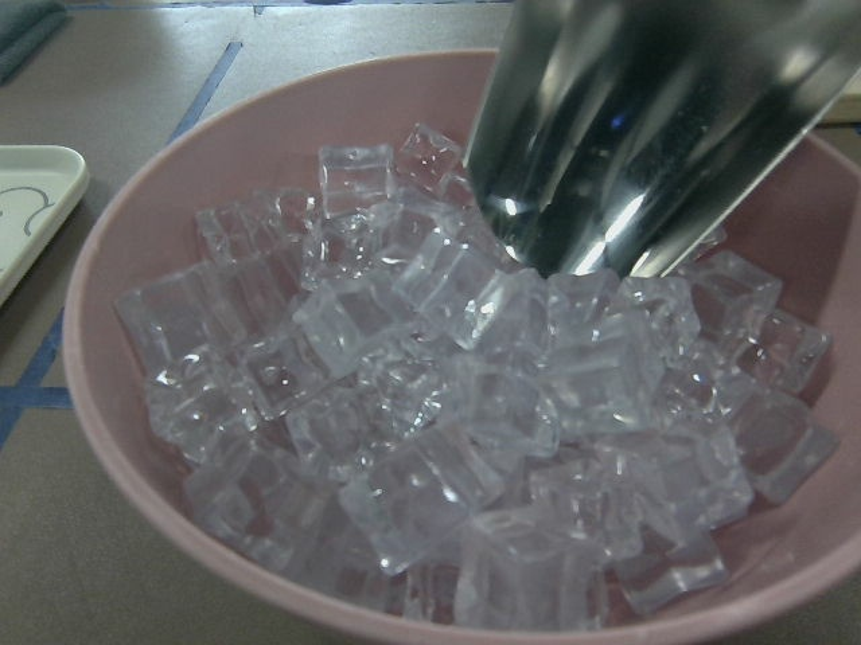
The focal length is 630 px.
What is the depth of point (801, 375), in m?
0.172
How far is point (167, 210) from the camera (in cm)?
18.1
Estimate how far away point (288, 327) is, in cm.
17.8
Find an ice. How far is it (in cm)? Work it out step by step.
Pixel: (393, 513)
Opposite edges: (365, 534), (477, 453)
Size in pixels = sqrt((477 - 365)^2 + (534 - 453)^2) = 138 px
True size: about 3.3 cm
Distance = focal length * true size / size in pixels = 630 * 3.3 / 138 = 15.1 cm
